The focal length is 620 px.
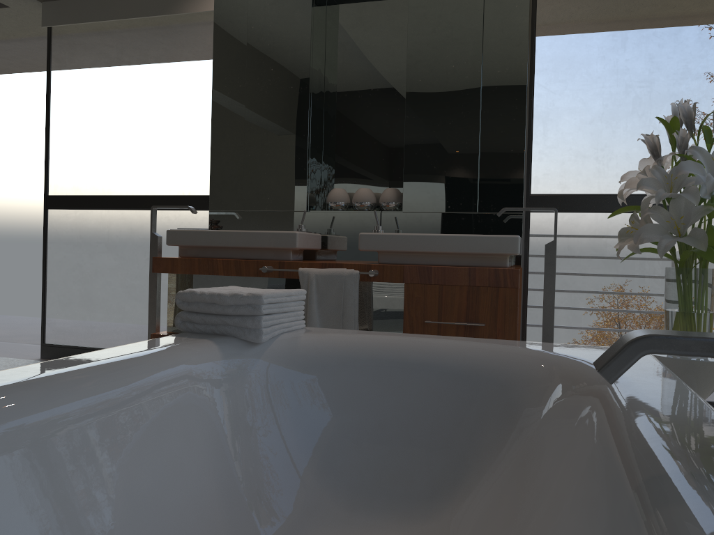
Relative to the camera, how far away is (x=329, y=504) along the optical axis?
164 cm

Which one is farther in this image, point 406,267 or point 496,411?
point 406,267

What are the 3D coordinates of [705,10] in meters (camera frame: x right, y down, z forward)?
(4.56, -3.28, 8.07)

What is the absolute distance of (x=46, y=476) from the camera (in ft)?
3.49

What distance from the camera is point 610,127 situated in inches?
210

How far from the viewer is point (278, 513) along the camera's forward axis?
1564mm

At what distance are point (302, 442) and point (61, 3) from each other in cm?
354

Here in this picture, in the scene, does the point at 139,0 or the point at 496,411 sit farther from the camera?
the point at 139,0

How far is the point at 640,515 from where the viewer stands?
2.31ft

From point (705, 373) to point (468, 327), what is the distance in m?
1.10

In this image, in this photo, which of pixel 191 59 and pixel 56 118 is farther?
pixel 191 59

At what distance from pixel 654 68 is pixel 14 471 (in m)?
5.65

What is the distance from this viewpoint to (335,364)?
1825 mm

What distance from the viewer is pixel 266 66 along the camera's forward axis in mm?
3513

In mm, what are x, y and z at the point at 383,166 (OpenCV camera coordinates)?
(155, -549, 3564)

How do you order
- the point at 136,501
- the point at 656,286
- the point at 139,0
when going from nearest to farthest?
the point at 136,501
the point at 139,0
the point at 656,286

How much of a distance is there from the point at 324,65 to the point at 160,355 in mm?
2579

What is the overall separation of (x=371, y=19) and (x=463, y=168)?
110 cm

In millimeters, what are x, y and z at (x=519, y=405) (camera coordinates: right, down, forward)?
(420, 373, 1597)

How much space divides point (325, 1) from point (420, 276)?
6.12ft

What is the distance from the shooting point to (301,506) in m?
1.61

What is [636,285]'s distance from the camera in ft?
17.2

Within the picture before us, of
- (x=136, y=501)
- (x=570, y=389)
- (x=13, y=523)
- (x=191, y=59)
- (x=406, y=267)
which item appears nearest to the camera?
(x=13, y=523)
